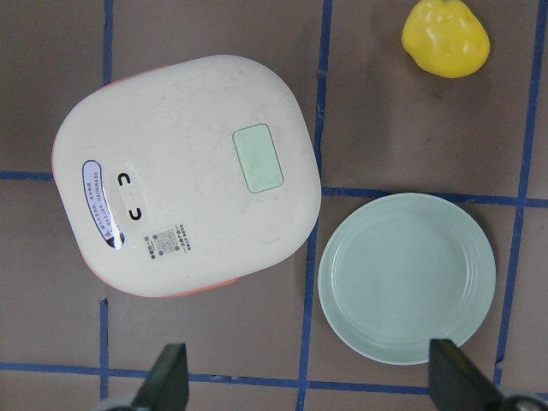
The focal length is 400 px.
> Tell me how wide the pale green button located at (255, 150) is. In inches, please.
1.0 in
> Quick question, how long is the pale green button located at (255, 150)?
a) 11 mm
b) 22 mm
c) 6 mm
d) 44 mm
d
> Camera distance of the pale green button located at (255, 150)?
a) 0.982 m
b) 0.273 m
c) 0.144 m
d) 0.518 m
b
